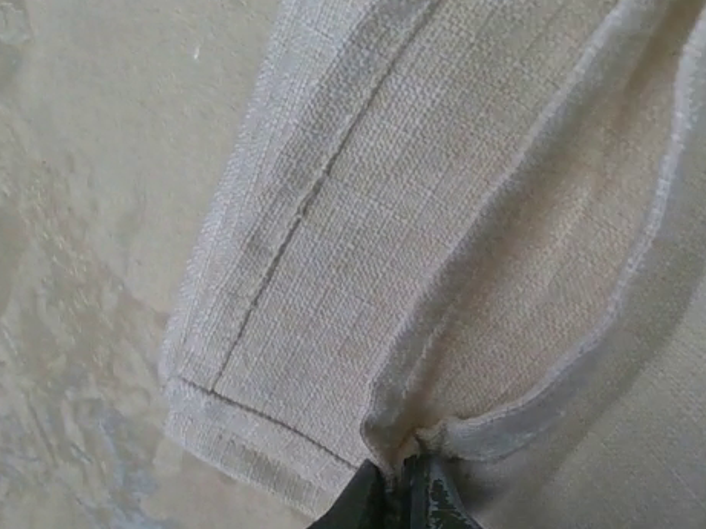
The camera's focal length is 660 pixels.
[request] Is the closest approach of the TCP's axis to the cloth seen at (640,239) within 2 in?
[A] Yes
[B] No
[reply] [B]
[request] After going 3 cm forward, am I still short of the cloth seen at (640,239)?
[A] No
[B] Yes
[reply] [A]
